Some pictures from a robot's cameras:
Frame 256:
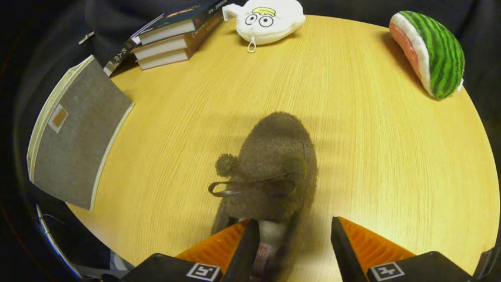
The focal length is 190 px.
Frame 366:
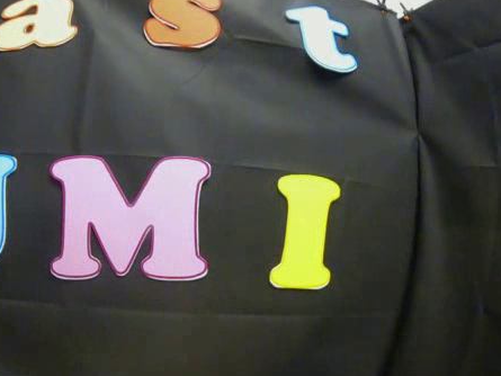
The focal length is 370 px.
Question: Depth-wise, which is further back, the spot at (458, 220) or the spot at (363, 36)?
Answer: The spot at (363, 36)

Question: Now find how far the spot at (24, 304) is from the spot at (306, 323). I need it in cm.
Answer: 70.2 centimetres

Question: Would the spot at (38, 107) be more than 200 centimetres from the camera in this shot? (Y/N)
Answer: N

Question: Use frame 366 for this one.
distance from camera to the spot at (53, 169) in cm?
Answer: 75.3 centimetres

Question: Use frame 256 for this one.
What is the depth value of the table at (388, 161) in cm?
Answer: 21.0 centimetres

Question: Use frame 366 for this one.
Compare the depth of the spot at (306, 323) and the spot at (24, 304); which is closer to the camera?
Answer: The spot at (24, 304)

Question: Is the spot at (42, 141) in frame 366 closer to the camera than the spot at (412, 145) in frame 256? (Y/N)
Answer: N

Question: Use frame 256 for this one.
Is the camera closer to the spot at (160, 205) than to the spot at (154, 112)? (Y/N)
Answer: Y

